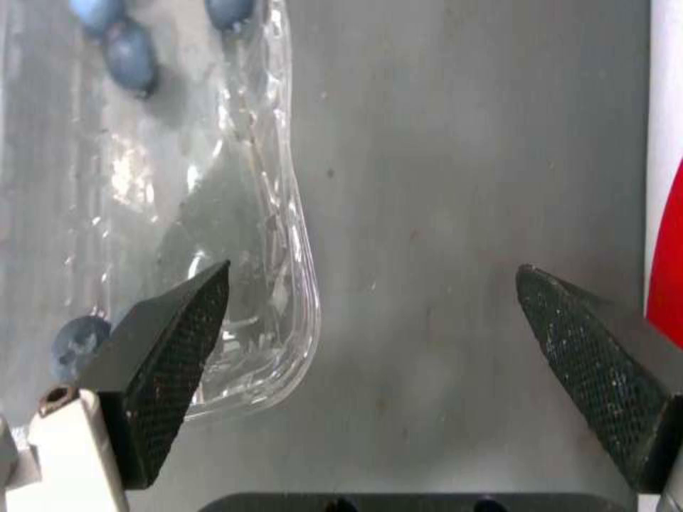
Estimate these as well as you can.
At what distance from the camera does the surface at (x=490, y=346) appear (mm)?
128
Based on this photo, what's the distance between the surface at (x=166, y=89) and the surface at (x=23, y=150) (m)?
0.061
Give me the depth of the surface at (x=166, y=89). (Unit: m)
0.148
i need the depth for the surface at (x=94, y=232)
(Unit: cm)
13.6
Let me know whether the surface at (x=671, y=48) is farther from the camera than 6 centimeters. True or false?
true
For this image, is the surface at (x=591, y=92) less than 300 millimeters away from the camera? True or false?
true
